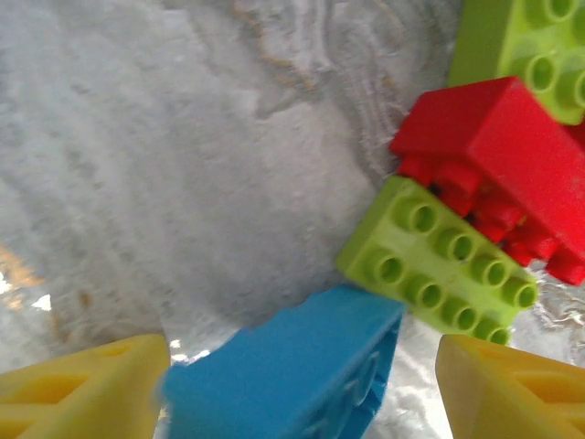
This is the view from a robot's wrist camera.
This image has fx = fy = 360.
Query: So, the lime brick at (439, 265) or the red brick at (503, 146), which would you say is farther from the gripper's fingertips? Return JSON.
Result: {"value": "red brick"}
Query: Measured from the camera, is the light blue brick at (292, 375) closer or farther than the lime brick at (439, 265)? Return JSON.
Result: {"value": "closer"}
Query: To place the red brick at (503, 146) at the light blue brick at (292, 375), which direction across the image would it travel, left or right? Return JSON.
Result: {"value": "left"}
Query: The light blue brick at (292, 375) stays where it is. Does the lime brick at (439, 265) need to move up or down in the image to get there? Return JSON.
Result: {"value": "down"}
